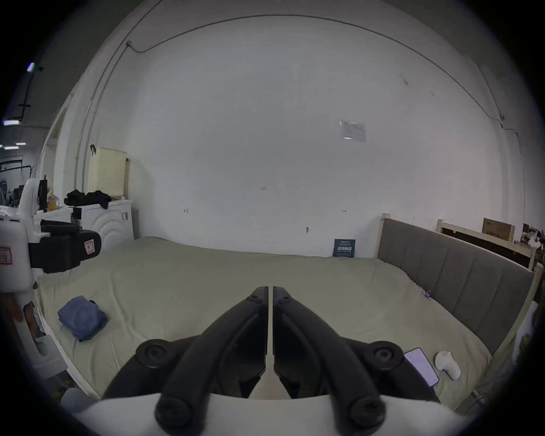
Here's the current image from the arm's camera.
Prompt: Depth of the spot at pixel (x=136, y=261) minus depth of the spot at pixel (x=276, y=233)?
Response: Looks like -46.1 centimetres.

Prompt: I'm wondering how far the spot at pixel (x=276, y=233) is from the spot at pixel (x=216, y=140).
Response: The distance is about 85.2 centimetres.

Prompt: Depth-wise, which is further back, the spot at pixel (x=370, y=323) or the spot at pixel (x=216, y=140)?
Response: The spot at pixel (x=216, y=140) is farther.

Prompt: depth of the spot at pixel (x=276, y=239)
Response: The spot at pixel (x=276, y=239) sits about 118.7 centimetres away.

